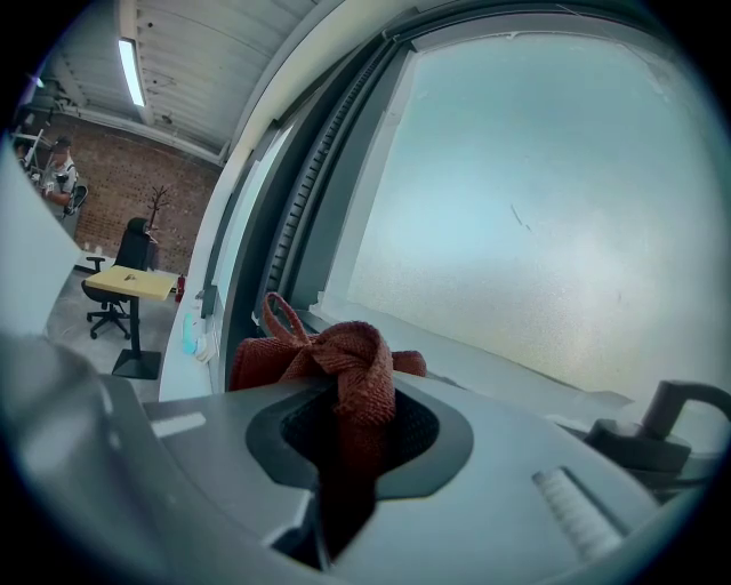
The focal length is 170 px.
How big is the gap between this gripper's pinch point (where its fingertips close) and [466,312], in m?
0.104

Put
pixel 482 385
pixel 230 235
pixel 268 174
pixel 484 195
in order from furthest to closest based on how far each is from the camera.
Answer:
1. pixel 230 235
2. pixel 268 174
3. pixel 484 195
4. pixel 482 385

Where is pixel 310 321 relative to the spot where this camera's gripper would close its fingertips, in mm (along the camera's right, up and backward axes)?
(-60, 9, -98)

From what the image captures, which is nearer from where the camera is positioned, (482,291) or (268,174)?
(482,291)

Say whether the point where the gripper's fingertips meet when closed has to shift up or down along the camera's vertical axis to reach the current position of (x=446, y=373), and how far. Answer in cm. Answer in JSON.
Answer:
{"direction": "down", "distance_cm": 2.4}

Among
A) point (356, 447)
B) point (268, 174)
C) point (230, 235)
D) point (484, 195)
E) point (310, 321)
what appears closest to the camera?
point (356, 447)

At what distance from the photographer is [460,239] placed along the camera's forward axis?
149mm

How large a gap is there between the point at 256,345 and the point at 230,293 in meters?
0.215

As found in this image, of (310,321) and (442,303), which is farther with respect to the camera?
(310,321)

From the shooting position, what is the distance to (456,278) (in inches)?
5.78

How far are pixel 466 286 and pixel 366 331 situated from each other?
110 mm

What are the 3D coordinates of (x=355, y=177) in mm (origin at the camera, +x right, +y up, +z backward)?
(-14, 176, -252)

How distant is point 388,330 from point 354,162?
25.7 cm

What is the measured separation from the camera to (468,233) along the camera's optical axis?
14.5cm

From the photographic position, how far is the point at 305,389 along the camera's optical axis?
7.3cm

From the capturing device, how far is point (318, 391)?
72 mm

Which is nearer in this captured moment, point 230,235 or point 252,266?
point 252,266

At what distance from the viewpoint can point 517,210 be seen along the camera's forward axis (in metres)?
0.117

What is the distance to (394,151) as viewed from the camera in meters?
0.226

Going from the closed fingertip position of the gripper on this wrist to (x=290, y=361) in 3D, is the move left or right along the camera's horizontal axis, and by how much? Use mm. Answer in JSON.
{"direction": "left", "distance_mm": 36}

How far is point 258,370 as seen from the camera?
87mm

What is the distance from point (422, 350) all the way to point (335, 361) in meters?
0.105

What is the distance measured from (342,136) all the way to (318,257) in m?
0.197

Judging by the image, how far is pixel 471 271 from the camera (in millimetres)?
139

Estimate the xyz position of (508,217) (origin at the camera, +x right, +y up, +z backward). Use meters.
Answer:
(0.129, 0.062, -0.122)

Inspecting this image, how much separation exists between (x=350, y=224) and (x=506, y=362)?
0.252 meters

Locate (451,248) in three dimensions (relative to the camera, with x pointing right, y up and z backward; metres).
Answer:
(0.084, 0.036, -0.154)
